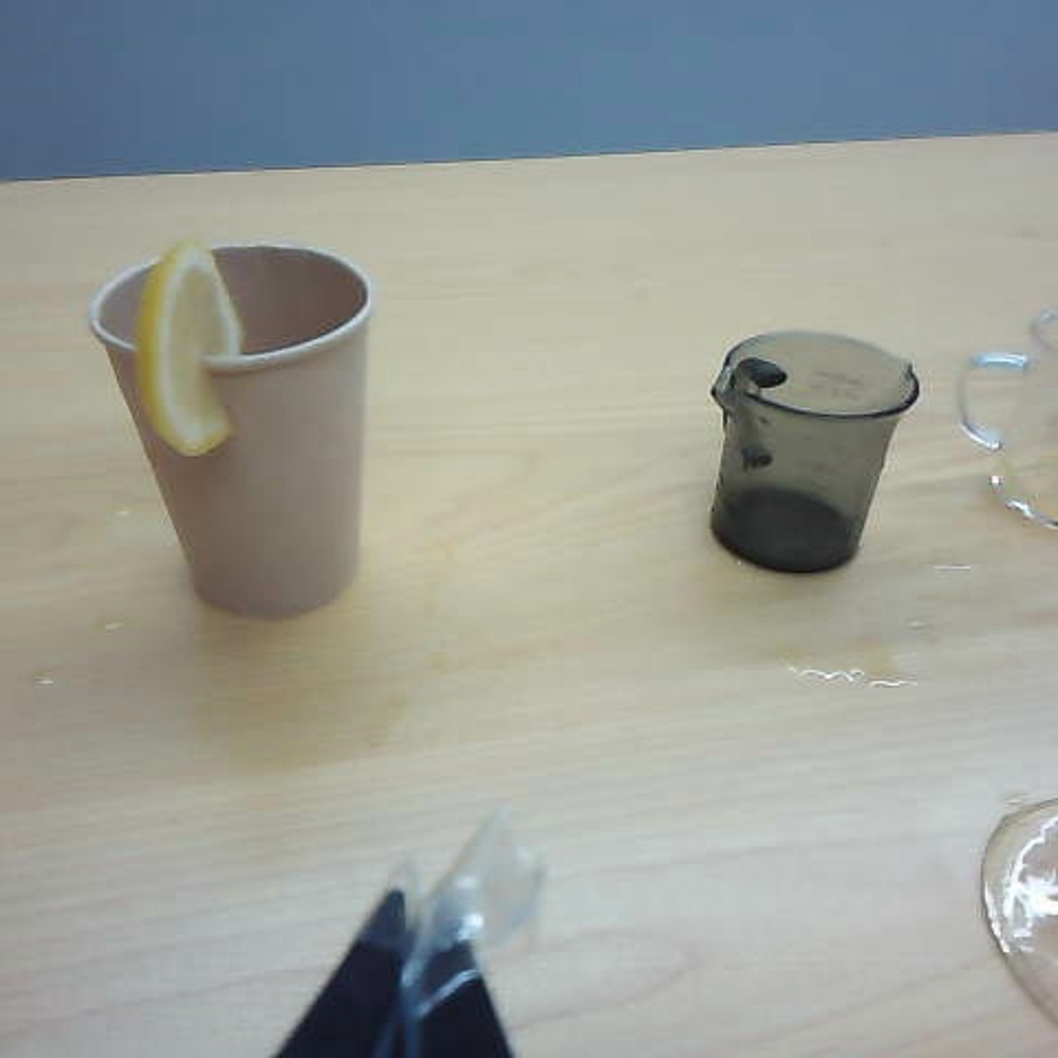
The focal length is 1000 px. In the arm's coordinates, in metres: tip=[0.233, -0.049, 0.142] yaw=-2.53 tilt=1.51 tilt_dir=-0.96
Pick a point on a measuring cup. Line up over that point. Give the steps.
Measuring cup: pixel (814, 450)
Going straight down, the gripper lands: below the picture
Error right in the picture ≈ 0.097 m
Error up in the picture ≈ 0.209 m
Picture right, in the arm's axes = (cos(yaw), sin(yaw)) = (cos(-2.53), sin(-2.53)) = (-0.819, -0.574)
Picture up, in the arm's axes = (-sin(yaw), cos(yaw)) = (0.574, -0.819)
Move = error right * picture right + error up * picture up = 0.097 * (-0.819, -0.574) + 0.209 * (0.574, -0.819) = (0.041, -0.227) m
Target = tip + move = (0.233, -0.049) + (0.041, -0.227) = (0.274, -0.276) m
Distance to move = sqrt(0.041^2 + (-0.227)^2) = 0.231 m
Lined up before the move (within 0.02 m)? 0.231 >= 0.02, so no
